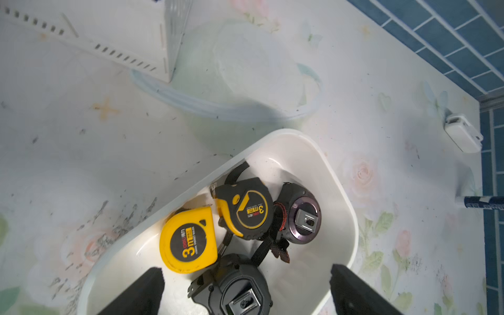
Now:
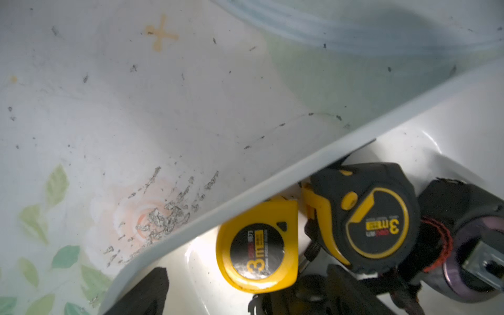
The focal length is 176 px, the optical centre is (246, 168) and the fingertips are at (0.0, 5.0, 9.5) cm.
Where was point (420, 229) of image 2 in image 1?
[275, 209]
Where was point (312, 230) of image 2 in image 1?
[222, 223]
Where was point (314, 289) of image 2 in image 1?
[228, 258]
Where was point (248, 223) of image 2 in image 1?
[180, 225]
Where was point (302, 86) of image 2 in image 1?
[207, 139]
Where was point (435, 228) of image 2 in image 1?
[280, 207]
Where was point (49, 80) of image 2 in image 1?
out of view
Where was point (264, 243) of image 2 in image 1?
[193, 236]
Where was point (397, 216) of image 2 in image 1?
[261, 203]
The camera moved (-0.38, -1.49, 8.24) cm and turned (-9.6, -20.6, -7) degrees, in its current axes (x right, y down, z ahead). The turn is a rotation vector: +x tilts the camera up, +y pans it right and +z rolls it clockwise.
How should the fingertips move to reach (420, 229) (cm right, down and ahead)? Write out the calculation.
In image 1: (275, 209)
Lens distortion: small
Without the rotation = (275, 209) rotated by (9.6, 20.6, 7) degrees = (341, 190)
Shift in x = 341 − 420 = -79 px
Pixels from centre = 341 − 246 = 95 px
Depth = (focal length × move right − pixels from centre × move ahead) / shift = (176 × (-0.38) − 95 × 8.24) / (-79) = (-66.88 − 782.8) / (-79) = -849.68 / (-79) = 10.8 cm
Right of the camera ≈ 10.7 cm
Down from the camera ≈ 3.5 cm
From the fingertips = (right, down, depth) − fingertips = (10.7, 3.5, 10.8) − (0.0, 5.0, 9.5) = (10.7, -1.5, 1.3) cm
Between the fingers? no
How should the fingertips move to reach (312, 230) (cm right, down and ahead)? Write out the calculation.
In image 1: (222, 223)
Lens distortion: small
Without the rotation = (222, 223) rotated by (9.6, 20.6, 7) degrees = (281, 193)
Shift in y = 193 − 230 = -37 px
Pixels from centre = 193 − 168 = 25 px
Depth = (focal length × move down − pixels from centre × move ahead) / shift = (176 × (-1.49) − 25 × 8.24) / (-37) = (-262.24 − 206) / (-37) = -468.24 / (-37) = 12.7 cm
Right of the camera ≈ 4.7 cm
Down from the camera ≈ 4.1 cm
From the fingertips = (right, down, depth) − fingertips = (4.7, 4.1, 12.7) − (0.0, 5.0, 9.5) = (4.7, -0.9, 3.2) cm
Between the fingers? no
